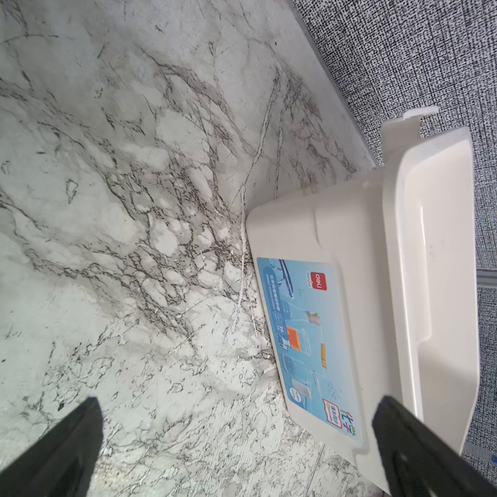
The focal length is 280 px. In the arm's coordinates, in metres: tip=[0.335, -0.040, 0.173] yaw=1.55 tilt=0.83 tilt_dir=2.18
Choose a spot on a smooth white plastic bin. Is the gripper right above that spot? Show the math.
Smooth white plastic bin: at (362, 251)
Spot straight below the gripper: (93, 322)
Error right in the image ≈ 0.145 m
Error up in the image ≈ 0.052 m
Image right, in the arm's axes = (cos(yaw), sin(yaw)) = (cos(1.55), sin(1.55)) = (0.021, 1.000)
Image up, in the arm's axes = (-sin(yaw), cos(yaw)) = (-1.000, 0.021)
Move = error right × image right + error up × image up = 0.145 × (0.021, 1.000) + 0.052 × (-1.000, 0.021) = (-0.049, 0.146) m
Target = tip + move = (0.335, -0.040) + (-0.049, 0.146) = (0.286, 0.106) m
Length of the move = √((-0.049)² + 0.146²) = 0.154 m
Lined up (within 0.02 m)? 0.154 ≥ 0.02, so no
